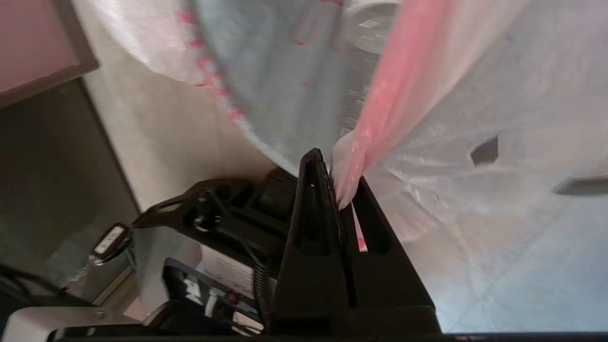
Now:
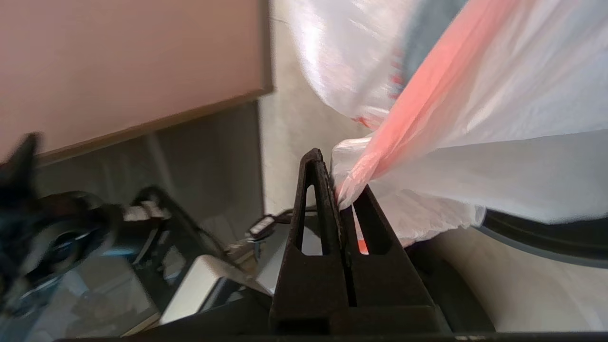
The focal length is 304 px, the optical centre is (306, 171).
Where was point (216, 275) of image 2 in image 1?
[47, 329]
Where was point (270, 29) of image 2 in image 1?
out of view
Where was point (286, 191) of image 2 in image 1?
[157, 183]
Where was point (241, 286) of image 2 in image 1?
[89, 329]
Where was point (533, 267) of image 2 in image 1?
[406, 199]
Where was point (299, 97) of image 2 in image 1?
[132, 68]
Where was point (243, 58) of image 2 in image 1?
[30, 23]
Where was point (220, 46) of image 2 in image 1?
out of view
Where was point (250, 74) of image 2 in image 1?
[52, 46]
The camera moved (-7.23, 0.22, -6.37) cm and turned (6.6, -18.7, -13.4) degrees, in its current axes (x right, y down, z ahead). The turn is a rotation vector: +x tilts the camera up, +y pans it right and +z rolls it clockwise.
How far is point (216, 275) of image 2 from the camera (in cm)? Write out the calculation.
Same point in image 1: (47, 329)
Lens distortion: too large to triangulate
Depth ≈ 45.9 cm
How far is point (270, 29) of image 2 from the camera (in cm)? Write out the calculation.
Same point in image 1: out of view, so can't triangulate
Depth ≈ 74.9 cm
